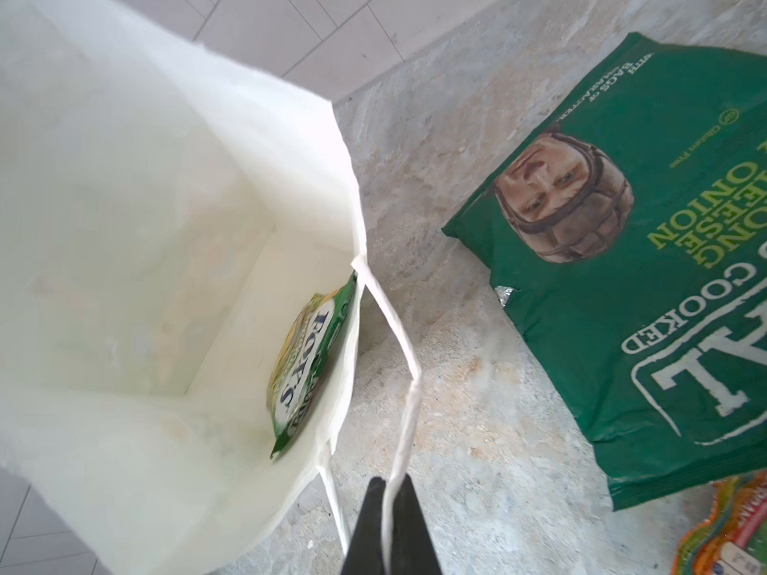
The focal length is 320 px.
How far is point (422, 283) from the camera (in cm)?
33.0
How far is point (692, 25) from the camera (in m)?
0.237
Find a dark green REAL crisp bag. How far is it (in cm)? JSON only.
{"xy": [666, 224], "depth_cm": 20.0}
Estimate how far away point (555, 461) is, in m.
0.215
